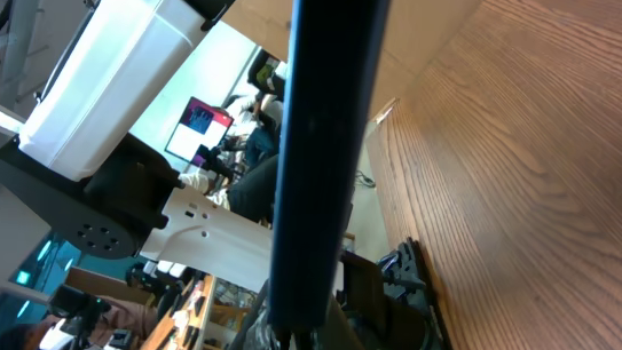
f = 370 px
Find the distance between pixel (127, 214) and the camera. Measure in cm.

30.7 cm

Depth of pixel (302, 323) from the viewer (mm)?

67 mm

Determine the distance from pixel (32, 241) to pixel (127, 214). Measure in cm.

548.7 cm

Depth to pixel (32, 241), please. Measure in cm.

459.8 cm

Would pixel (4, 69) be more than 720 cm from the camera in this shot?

no

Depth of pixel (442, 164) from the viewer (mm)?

633 mm

